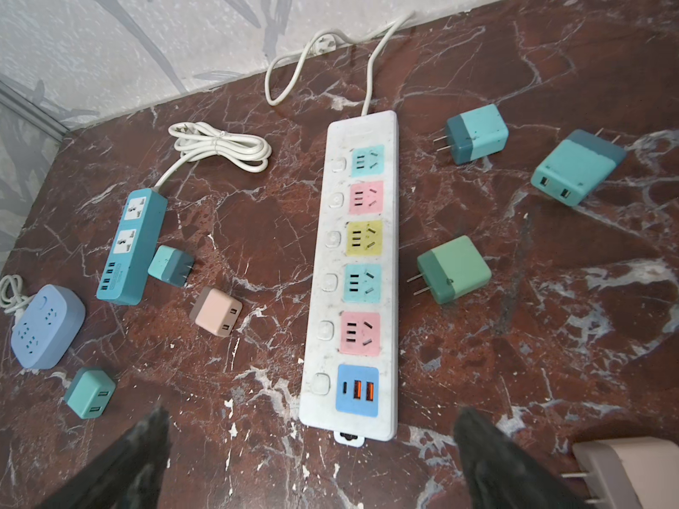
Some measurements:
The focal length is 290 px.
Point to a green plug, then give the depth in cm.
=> 454,268, 25.4 cm
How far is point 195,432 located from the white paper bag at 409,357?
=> I don't see the white paper bag anywhere in the frame.
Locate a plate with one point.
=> There isn't a plate in this view.
